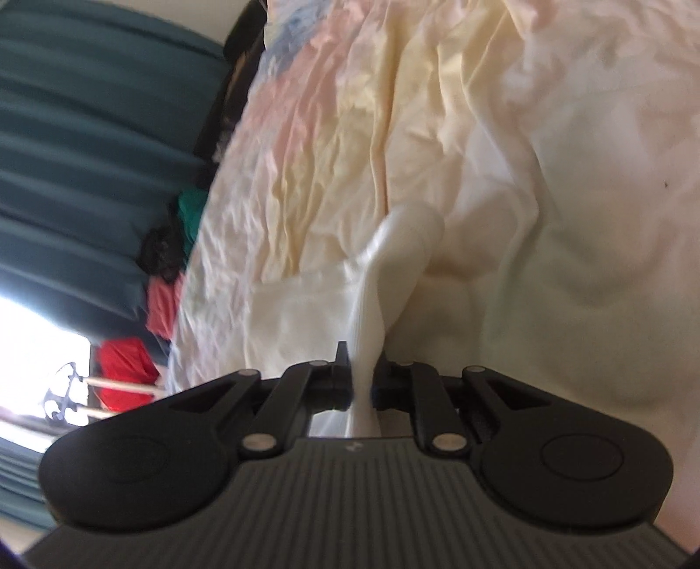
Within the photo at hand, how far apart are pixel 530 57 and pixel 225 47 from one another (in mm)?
1767

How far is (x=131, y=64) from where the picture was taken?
3.625 ft

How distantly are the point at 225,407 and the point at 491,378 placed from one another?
2.80 inches

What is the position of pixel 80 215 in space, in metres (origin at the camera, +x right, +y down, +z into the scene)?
(-1.270, -0.264, 1.092)

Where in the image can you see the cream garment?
(393,262)

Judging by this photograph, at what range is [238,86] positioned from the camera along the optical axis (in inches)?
33.95

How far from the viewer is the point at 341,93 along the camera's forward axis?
31.2 centimetres

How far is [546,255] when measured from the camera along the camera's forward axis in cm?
12.8

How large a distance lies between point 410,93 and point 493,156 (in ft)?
0.349

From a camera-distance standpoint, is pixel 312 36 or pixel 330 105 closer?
pixel 330 105

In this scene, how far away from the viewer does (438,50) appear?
0.208 m

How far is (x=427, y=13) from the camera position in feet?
0.734

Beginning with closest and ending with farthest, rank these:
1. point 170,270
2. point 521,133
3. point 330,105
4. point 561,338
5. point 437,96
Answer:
point 561,338 < point 521,133 < point 437,96 < point 330,105 < point 170,270

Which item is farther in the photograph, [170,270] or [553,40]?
[170,270]

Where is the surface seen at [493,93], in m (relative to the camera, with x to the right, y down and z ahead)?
(0.080, -0.103, 0.156)

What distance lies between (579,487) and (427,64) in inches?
10.62

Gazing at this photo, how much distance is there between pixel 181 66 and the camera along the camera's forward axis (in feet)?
4.208

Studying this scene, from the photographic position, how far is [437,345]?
15.2 cm

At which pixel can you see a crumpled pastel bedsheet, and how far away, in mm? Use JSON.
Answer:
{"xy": [502, 153], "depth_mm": 150}
